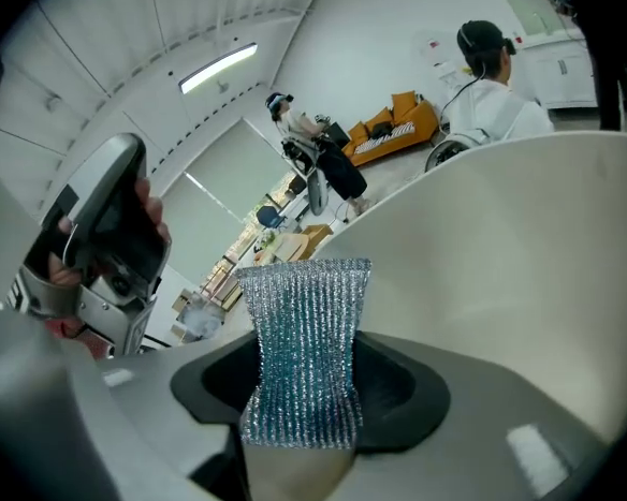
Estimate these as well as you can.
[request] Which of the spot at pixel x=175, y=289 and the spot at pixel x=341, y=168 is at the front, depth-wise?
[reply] the spot at pixel x=341, y=168
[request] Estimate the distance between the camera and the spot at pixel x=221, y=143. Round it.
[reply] 2.7 m
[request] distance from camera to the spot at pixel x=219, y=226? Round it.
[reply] 3.0 m
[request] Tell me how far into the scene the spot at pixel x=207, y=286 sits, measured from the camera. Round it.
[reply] 3.0 m
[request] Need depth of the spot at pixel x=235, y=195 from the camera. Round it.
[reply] 3.0 m
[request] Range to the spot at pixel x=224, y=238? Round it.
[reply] 3.1 m
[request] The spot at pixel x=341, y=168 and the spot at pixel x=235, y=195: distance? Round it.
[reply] 2.5 m
